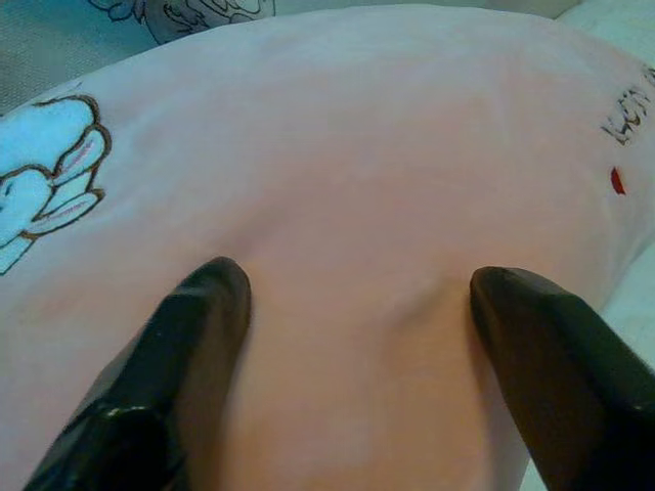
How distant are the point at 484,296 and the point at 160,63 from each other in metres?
0.13

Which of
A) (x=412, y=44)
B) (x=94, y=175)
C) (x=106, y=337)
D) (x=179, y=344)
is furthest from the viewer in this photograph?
(x=412, y=44)

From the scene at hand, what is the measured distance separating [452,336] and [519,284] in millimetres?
23

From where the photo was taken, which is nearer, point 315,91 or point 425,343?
point 425,343

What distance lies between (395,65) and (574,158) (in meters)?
0.07

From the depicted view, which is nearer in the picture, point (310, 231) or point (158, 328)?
point (158, 328)

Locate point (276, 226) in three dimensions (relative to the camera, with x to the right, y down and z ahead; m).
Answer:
(-0.013, -0.004, 0.114)

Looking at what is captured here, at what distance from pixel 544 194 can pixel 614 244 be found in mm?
28

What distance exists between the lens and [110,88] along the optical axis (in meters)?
0.14

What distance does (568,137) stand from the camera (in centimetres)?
14.7

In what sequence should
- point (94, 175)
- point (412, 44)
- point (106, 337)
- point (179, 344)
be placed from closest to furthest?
point (179, 344) → point (106, 337) → point (94, 175) → point (412, 44)

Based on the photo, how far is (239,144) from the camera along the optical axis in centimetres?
12.8

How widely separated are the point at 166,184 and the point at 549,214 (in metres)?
0.11

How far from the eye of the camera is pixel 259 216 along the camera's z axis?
114 mm

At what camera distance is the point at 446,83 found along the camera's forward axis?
0.15 metres

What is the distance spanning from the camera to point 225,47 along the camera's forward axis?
15.7 centimetres

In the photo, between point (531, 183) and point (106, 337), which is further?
point (531, 183)

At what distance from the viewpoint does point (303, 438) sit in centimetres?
8.6

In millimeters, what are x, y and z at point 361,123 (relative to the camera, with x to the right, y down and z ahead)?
(12, -39, 135)

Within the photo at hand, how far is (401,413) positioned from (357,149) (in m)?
0.08

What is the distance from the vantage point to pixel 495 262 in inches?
4.48

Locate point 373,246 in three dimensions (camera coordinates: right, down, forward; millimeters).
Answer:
(13, 1, 113)

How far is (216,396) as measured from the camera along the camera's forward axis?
0.08 m
